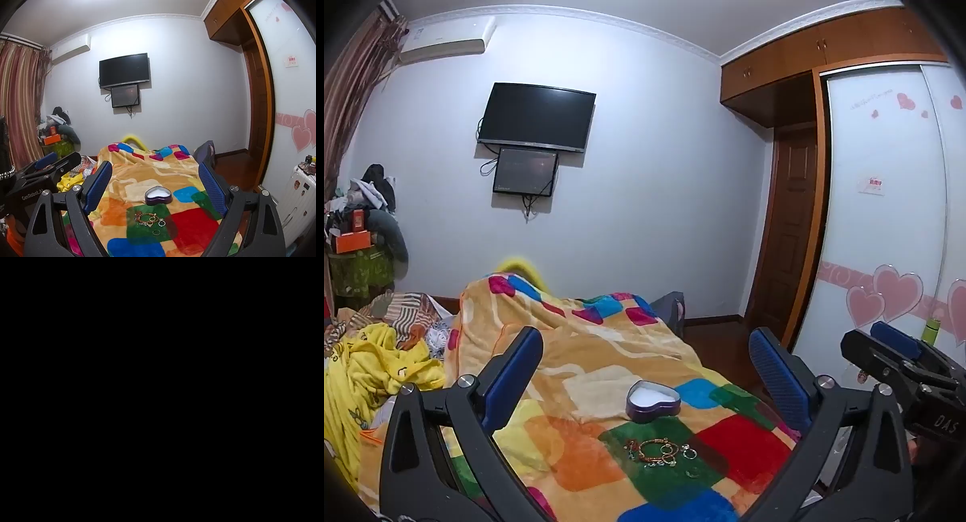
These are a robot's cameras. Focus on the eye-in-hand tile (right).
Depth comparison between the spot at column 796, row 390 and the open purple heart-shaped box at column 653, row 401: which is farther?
The open purple heart-shaped box at column 653, row 401

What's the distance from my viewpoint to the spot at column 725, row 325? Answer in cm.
Roughly 230.6 cm

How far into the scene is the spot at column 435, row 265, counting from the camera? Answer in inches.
Roughly 48.9 in

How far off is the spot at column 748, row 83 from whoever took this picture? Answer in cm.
Roughly 144.8 cm

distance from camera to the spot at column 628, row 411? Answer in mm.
Roughly 373 mm

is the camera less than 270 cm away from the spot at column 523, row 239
Yep

